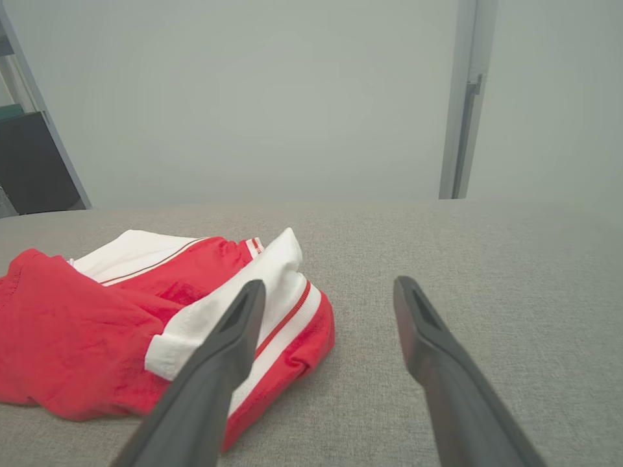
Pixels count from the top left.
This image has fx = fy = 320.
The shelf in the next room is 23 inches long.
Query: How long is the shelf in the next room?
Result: 23 inches.
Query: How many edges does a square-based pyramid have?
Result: A square-based pyramid has eight edges.
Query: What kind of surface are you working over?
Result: It is a flat, grey surface with a fine, fabric-like texture.
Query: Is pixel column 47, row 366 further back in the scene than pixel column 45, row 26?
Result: no
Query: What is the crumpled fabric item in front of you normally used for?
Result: It looks like a piece of clothing, which is normally worn on the body.
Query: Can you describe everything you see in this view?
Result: A crumpled red and white garment with striped trim lies on the left side of a grey surface. Two dark gripper fingers reach in from the bottom of the view. Behind the surface is a pale, plain wall or panel with a vertical grey strip on the right, and a dark object is partly visible at the far left.
